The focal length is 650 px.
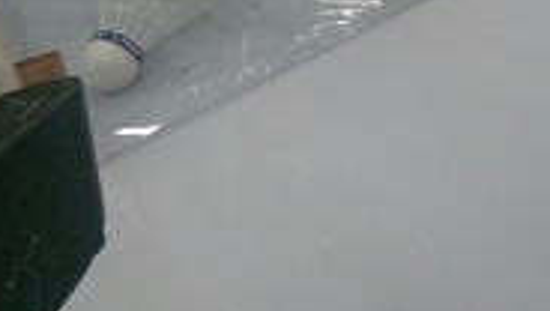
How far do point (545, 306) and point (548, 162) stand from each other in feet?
0.223

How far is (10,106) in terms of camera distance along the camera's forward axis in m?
0.084

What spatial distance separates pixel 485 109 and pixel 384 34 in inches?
3.02

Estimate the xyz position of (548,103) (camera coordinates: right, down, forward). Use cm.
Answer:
(12.4, -2.3, 28.1)

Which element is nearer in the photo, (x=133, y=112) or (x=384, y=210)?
(x=384, y=210)

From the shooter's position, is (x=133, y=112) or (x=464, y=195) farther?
(x=133, y=112)

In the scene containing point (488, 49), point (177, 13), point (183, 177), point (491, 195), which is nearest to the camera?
point (491, 195)

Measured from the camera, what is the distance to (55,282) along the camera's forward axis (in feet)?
0.276

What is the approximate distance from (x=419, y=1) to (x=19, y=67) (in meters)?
0.206

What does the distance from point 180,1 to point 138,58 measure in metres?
0.043

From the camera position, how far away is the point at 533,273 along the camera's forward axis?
8.73 inches

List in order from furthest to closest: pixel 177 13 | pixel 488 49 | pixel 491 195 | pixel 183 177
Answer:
1. pixel 177 13
2. pixel 488 49
3. pixel 183 177
4. pixel 491 195

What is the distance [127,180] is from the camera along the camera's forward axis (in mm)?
283

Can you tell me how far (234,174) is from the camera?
27.7cm

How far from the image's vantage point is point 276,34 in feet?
1.134

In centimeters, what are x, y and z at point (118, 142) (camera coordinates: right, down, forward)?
(-6.8, -0.6, 30.1)

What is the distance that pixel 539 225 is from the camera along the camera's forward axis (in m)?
0.235

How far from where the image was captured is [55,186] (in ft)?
0.275

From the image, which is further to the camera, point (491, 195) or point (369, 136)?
point (369, 136)

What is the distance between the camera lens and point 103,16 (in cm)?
33.0

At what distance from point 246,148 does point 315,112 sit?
3.6 centimetres

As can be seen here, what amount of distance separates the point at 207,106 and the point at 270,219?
0.254ft

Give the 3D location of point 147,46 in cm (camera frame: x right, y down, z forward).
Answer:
(-6.3, -5.6, 34.1)
